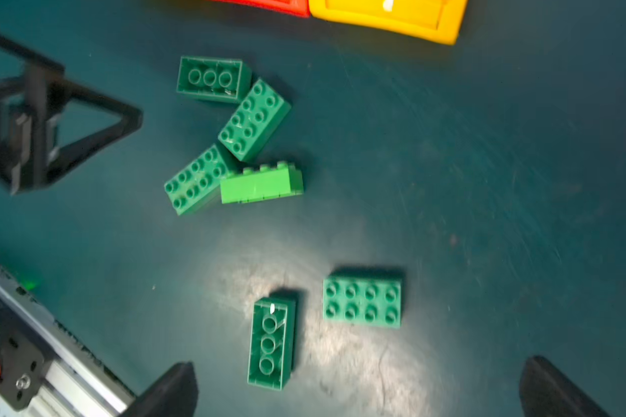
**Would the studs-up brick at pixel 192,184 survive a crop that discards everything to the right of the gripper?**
yes

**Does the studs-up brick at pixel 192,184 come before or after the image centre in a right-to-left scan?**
after

